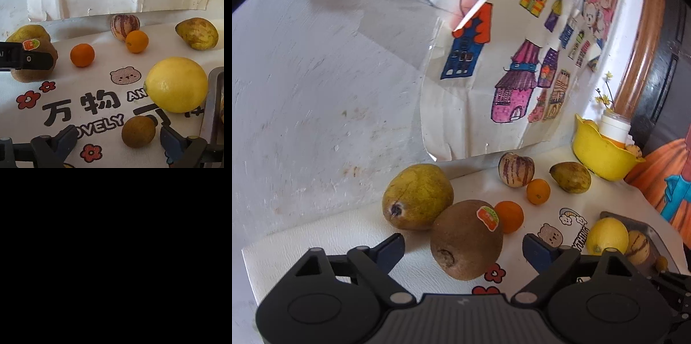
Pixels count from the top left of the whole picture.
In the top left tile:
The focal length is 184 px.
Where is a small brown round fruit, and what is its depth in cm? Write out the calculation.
Location: (138, 131)
Edge pixels: (121, 132), (155, 131)
Apparent span = √((155 - 121)² + (132 - 131)²) = 34 px
Real span ≈ 2.9 cm
Distance = focal length × real span / apparent span = 184 × 2.9 / 34 = 15.7 cm
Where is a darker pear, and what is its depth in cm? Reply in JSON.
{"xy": [196, 34], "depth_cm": 25.0}
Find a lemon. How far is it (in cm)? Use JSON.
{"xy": [176, 85], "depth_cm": 15.6}
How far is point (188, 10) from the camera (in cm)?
35.3
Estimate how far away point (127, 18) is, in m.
0.265
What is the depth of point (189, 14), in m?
0.359
